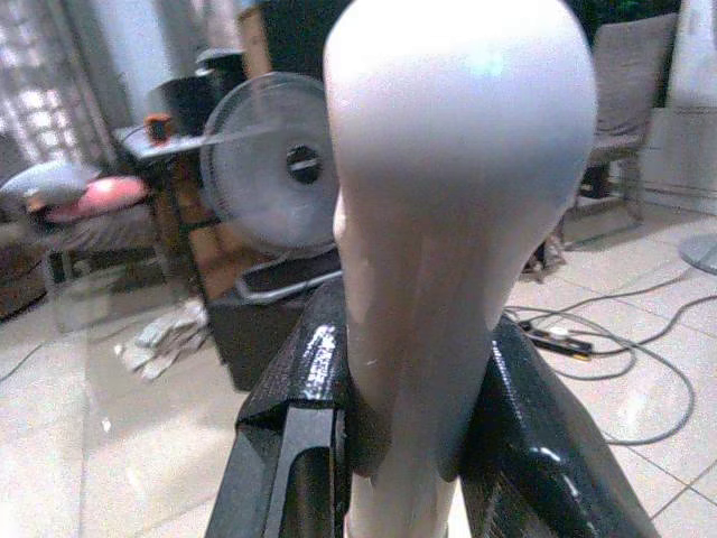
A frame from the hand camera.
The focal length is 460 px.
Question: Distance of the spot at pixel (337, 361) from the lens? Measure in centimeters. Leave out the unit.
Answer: 6.3

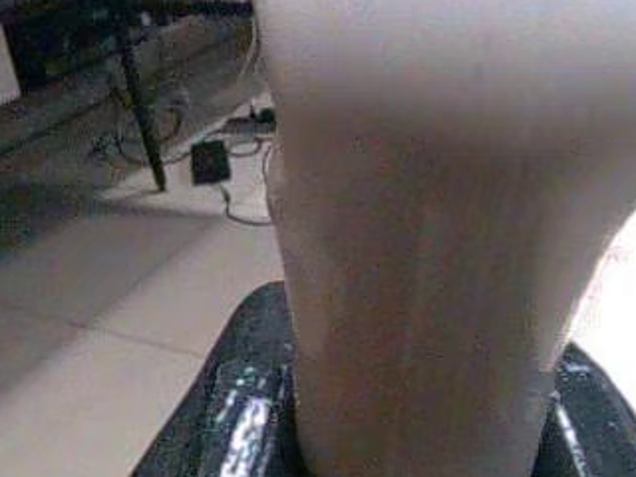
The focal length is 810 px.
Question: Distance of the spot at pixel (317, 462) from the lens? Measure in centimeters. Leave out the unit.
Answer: 6.5

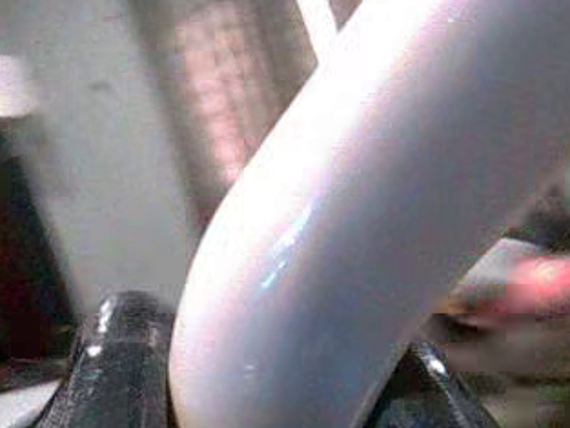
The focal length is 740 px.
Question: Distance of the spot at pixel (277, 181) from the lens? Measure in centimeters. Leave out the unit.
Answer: 6.8

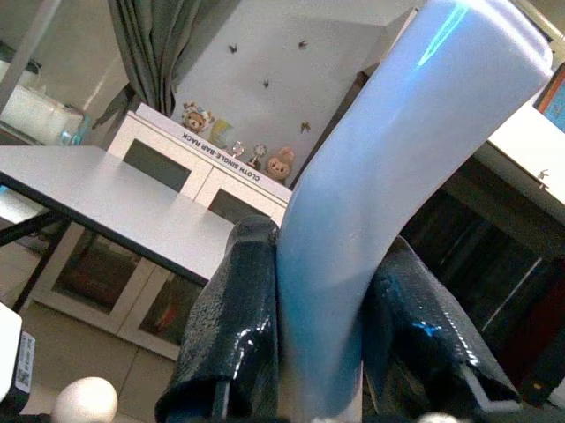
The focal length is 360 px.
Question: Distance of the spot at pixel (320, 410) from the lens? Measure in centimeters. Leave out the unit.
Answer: 7.3

